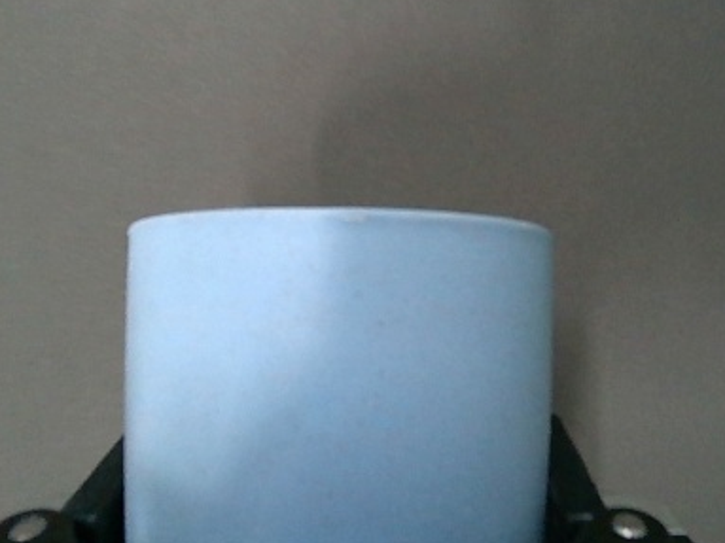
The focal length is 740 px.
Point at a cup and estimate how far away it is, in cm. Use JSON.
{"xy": [337, 366], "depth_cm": 9.5}
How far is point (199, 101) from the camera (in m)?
0.22
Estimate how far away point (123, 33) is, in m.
0.22
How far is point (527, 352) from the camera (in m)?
0.11
